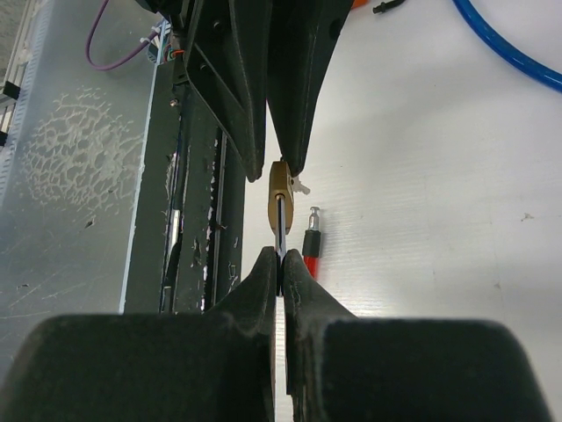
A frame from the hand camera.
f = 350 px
Prompt: Would pixel [169, 131] be farther from the viewpoint than pixel [106, 112]?
Response: No.

Prompt: From the viewpoint of this shot, is pixel [166, 253] under 30cm away?
Response: No.

Prompt: Tell me how far into the scene pixel [273, 289] sits, measured from the camera. Measure in cm.
Response: 10.0cm.

Prompt: Which is further into the scene, pixel [431, 130] or pixel [108, 57]?
Response: Pixel [108, 57].

